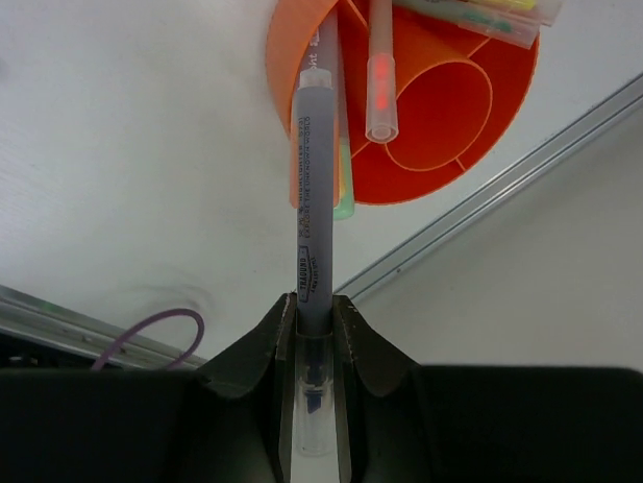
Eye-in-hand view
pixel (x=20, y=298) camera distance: 0.354 m
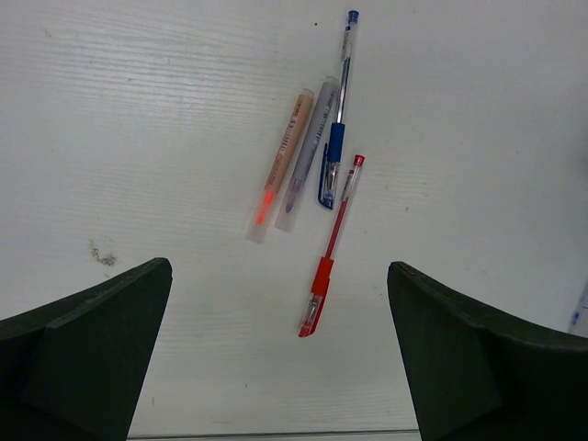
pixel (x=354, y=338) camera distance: 0.294 m
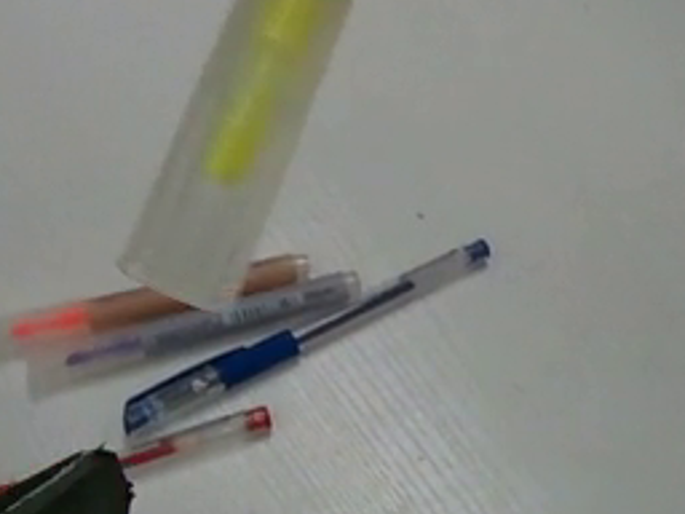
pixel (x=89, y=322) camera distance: 0.377 m
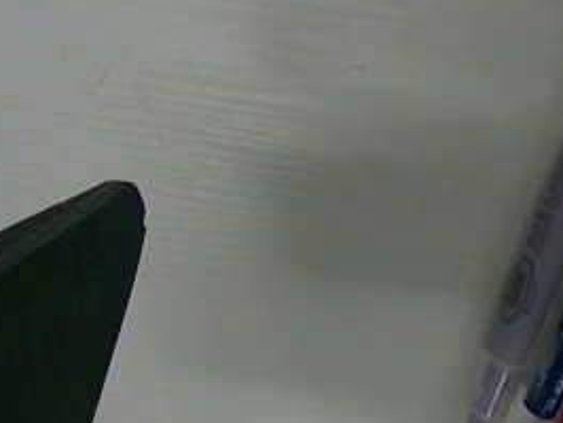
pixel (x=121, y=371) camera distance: 0.228 m
